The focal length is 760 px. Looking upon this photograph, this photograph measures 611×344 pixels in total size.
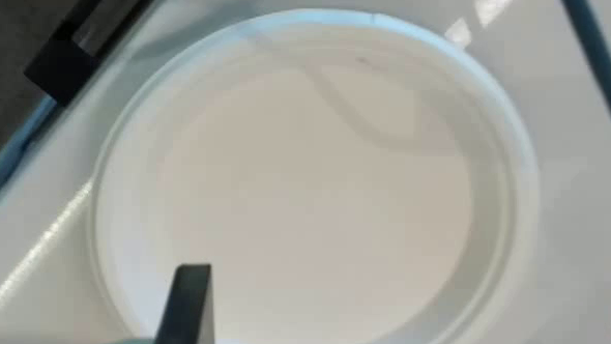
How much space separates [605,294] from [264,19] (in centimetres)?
25.1

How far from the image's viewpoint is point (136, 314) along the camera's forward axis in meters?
0.382

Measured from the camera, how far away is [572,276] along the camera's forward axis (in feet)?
1.396

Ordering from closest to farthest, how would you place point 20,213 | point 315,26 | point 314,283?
point 315,26 < point 20,213 < point 314,283

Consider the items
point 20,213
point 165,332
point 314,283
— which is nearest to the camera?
point 165,332

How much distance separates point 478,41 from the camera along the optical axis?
0.366 meters

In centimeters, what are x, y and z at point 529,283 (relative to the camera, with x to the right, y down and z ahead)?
(12.4, 6.2, 42.4)

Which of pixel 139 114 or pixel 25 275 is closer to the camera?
pixel 139 114

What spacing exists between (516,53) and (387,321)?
15.9 centimetres

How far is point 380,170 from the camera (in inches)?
15.17

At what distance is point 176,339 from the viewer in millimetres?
125

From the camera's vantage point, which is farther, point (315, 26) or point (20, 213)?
point (20, 213)

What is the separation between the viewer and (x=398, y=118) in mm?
375

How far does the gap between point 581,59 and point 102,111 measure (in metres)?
0.232

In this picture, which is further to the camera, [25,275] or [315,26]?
[25,275]

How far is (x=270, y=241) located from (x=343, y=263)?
4.1cm

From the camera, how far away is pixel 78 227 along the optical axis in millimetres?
377

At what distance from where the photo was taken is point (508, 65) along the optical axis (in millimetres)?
373

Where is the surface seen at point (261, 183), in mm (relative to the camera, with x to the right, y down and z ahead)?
(-22, 6, 380)

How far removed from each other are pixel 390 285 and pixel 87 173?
0.560 feet

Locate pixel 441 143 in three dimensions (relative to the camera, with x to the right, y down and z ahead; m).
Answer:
(0.068, -0.014, 0.382)

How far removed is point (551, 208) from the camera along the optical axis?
16.02 inches

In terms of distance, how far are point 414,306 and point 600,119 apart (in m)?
0.137
